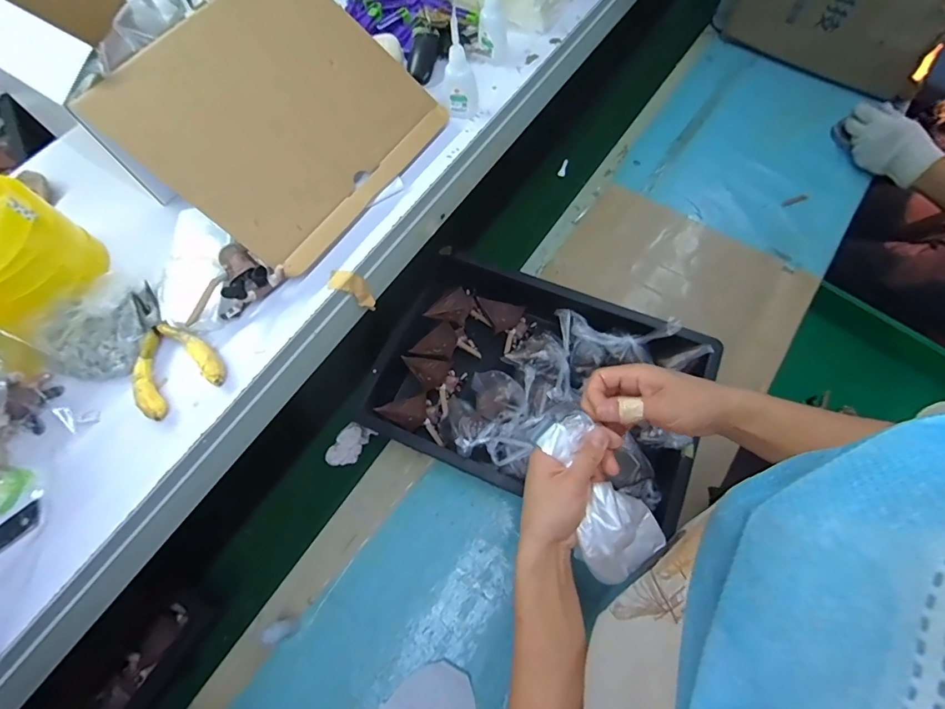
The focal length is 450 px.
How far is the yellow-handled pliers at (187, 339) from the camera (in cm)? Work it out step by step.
Opposite edges: (219, 278), (148, 417)
Actual size across the line of sight ≈ 13.0 cm
Size in pixels = √((219 − 148)² + (417 − 278)²) = 156 px
Depth = focal length × actual size ÷ size in pixels = 450 × 13.0 ÷ 156 = 37.5 cm
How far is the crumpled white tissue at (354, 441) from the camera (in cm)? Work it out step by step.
Opposite edges: (362, 426), (333, 466)
Actual size across the line of sight ≈ 7.7 cm
Size in pixels = √((362 − 333)² + (466 − 426)²) = 49 px
Depth = focal length × actual size ÷ size in pixels = 450 × 7.7 ÷ 49 = 70.7 cm
